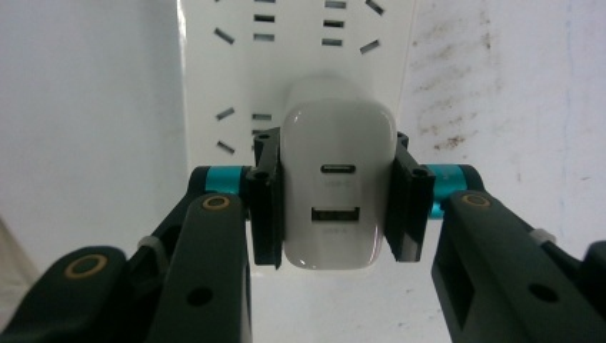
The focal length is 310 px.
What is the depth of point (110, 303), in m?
0.05
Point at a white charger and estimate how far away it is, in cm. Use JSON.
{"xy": [338, 135], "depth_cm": 8.3}
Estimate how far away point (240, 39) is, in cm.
11.3
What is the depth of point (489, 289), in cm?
5.2
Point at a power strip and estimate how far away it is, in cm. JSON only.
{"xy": [262, 43], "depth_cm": 11.4}
